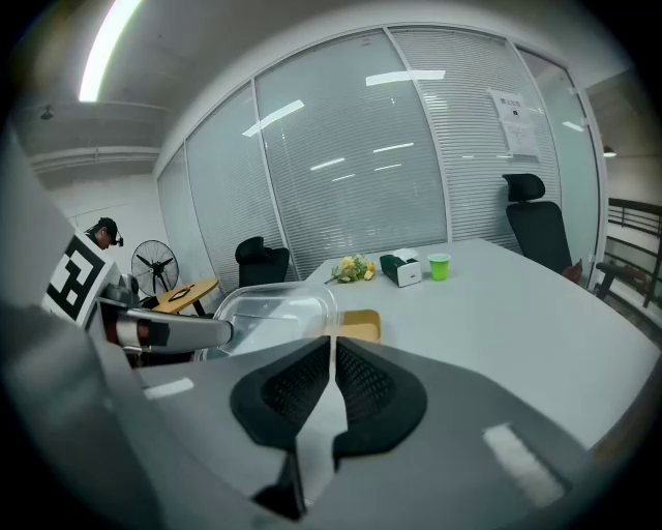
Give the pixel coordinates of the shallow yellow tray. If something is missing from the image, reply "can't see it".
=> (357,323)
